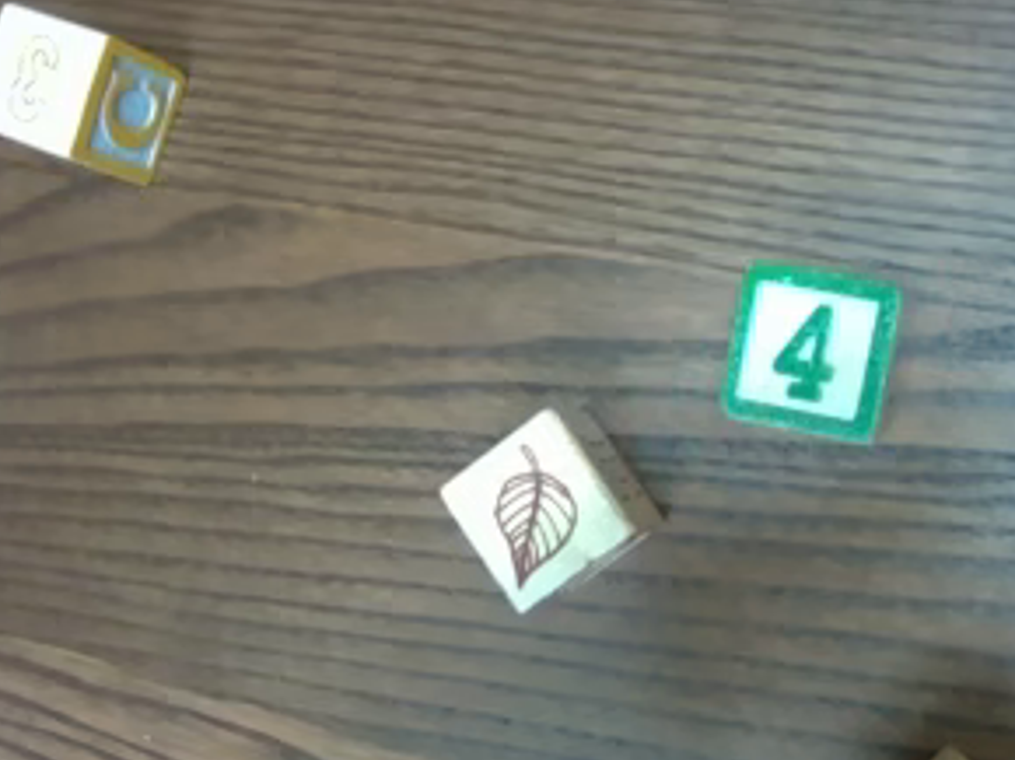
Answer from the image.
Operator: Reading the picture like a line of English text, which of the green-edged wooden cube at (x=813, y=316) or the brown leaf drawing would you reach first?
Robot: the brown leaf drawing
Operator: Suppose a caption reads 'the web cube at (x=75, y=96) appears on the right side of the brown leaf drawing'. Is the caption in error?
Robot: yes
